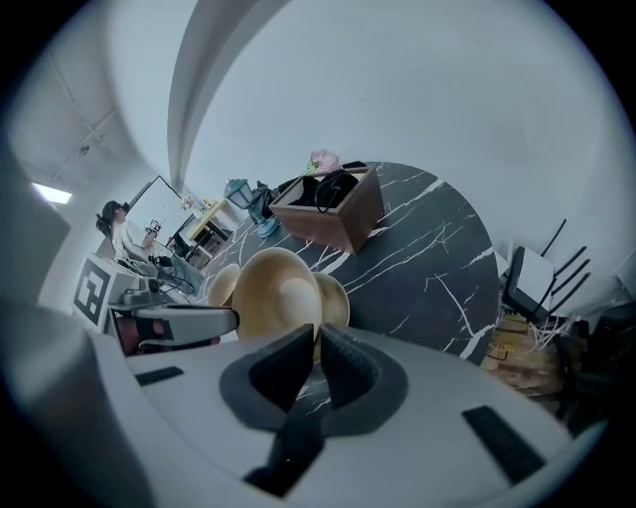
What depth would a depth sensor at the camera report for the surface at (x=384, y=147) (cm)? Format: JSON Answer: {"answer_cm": 39.9}
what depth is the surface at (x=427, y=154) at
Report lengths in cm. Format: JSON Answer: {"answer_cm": 33.9}
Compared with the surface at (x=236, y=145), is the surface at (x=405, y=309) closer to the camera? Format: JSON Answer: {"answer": true}
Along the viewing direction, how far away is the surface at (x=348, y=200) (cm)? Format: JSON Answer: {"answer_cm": 19.8}
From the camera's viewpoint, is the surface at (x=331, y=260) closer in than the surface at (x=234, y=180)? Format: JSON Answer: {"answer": true}
